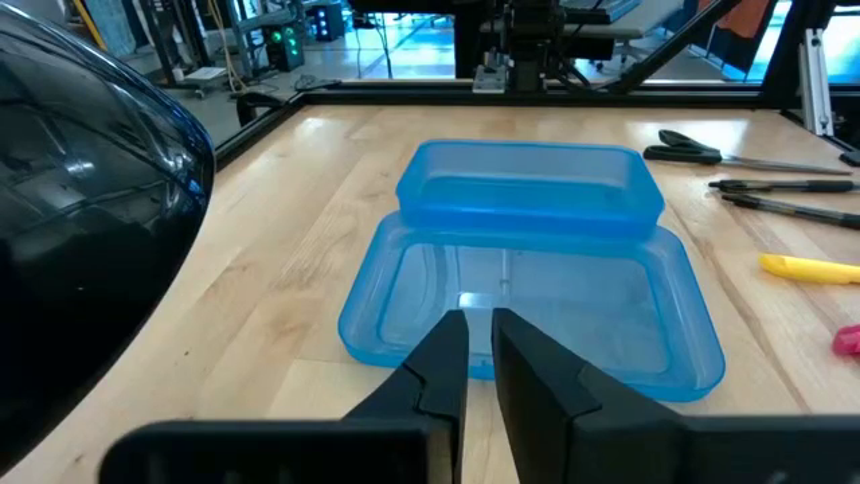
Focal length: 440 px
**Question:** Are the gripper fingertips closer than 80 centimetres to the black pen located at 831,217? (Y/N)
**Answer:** Y.

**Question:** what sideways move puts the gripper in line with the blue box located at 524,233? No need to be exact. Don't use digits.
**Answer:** Right six centimetres.

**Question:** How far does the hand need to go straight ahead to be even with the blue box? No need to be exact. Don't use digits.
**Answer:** Twenty-three centimetres.

